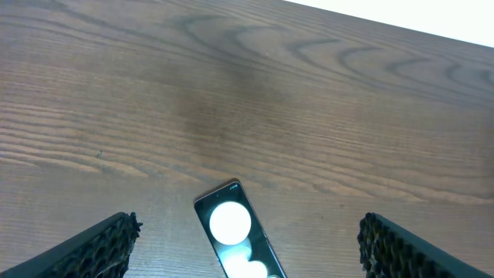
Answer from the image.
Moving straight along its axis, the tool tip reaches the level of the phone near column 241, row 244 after 16.8 centimetres.
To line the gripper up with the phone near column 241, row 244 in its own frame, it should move 1.0 centimetres left and 20.1 centimetres down.
